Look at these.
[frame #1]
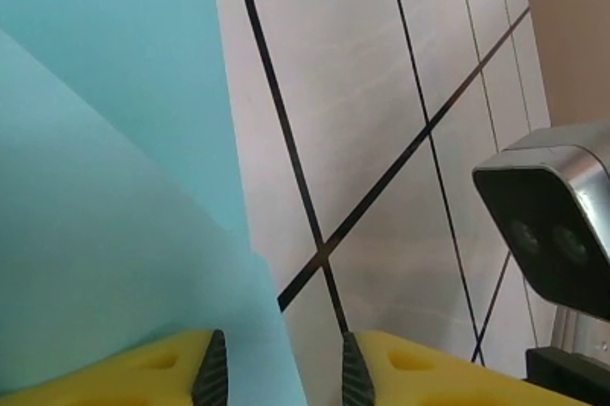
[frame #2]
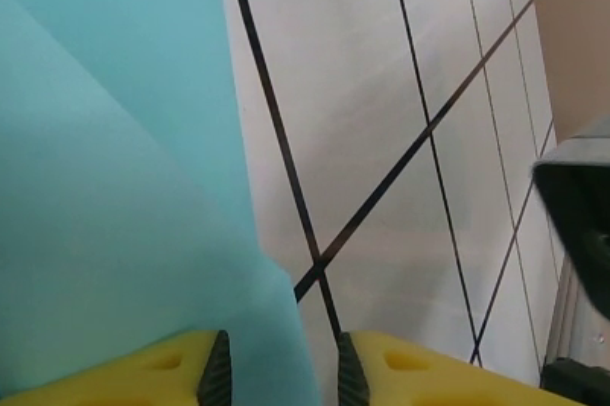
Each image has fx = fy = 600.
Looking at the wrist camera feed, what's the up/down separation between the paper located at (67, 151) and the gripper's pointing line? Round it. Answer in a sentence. That's 0.03m up, gripper frame.
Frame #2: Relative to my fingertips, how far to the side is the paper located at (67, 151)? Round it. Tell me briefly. Probably 0.03m to the left.
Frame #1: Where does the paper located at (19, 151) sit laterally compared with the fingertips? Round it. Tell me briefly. 0.03m to the left, more or less.
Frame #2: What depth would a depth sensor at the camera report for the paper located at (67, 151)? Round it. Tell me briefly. Around 0.08m.
